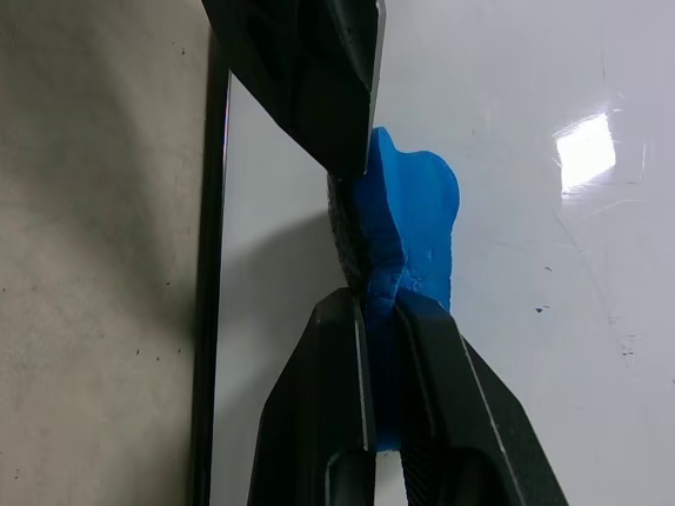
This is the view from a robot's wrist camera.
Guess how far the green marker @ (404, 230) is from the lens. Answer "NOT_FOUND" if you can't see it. NOT_FOUND
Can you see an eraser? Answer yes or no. yes
